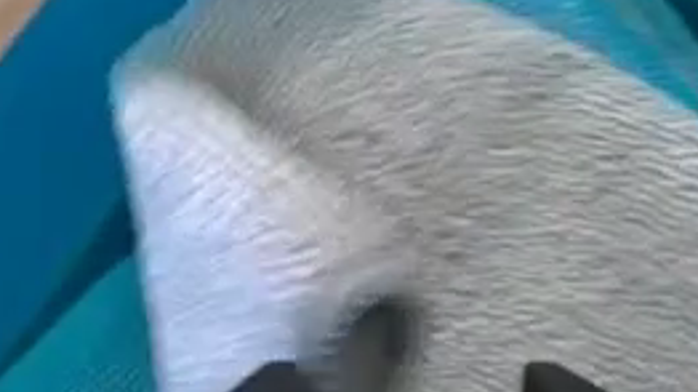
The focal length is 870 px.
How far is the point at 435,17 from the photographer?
0.172 meters

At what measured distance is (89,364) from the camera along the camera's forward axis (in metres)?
0.164

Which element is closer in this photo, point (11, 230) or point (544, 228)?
point (544, 228)

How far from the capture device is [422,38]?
6.70 inches

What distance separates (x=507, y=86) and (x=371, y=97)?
1.10 inches

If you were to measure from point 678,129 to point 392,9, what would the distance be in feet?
0.199

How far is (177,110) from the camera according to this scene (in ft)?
0.487

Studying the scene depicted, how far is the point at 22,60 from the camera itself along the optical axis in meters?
0.174

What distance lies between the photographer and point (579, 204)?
6.33 inches

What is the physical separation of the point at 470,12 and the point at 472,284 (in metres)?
0.056

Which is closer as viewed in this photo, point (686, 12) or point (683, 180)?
point (683, 180)

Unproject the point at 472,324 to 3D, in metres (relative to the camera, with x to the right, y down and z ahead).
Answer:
(0.022, 0.023, 0.153)

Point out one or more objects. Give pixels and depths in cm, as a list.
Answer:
- grey towel (552,222): 15.9 cm

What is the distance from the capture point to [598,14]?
19.2 centimetres

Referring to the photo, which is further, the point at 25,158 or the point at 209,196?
the point at 25,158

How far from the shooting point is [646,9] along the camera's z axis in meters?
0.196

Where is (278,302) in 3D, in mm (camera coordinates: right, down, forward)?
(-10, 15, 124)

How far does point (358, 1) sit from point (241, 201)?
5.7cm
